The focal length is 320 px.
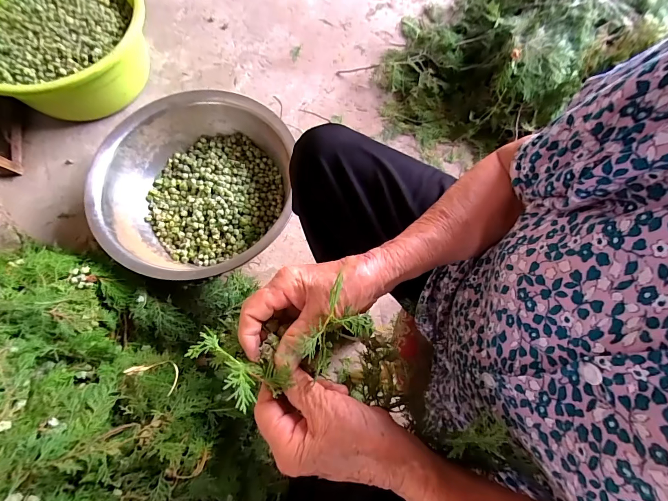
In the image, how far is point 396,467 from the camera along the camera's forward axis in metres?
0.21

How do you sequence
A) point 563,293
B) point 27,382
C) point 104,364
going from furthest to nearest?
point 104,364 → point 27,382 → point 563,293

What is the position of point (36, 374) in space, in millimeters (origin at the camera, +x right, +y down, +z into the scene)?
(-437, 182, 476)

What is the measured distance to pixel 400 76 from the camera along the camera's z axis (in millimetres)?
915

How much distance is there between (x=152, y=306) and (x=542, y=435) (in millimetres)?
633

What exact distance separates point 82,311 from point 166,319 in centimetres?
15.8

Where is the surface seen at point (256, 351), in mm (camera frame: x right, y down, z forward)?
(-61, 79, 255)

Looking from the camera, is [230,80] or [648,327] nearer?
[648,327]

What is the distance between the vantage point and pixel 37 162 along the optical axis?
83.8 cm

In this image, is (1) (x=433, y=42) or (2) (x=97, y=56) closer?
(2) (x=97, y=56)

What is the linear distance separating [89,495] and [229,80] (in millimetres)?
956

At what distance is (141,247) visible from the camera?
0.72m

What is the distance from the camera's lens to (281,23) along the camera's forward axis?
998 mm

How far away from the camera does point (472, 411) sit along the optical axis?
0.997 feet

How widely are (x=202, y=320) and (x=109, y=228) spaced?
0.885ft

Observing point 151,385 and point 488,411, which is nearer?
point 488,411

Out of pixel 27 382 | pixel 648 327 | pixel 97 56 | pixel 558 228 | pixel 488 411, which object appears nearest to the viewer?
pixel 648 327

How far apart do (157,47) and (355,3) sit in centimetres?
61.4

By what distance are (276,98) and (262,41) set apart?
212 millimetres

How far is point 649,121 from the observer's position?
188mm

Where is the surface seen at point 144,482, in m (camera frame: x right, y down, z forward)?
(-0.255, 0.312, 0.436)

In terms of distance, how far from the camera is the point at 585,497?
0.20 m

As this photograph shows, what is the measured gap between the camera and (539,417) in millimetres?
231
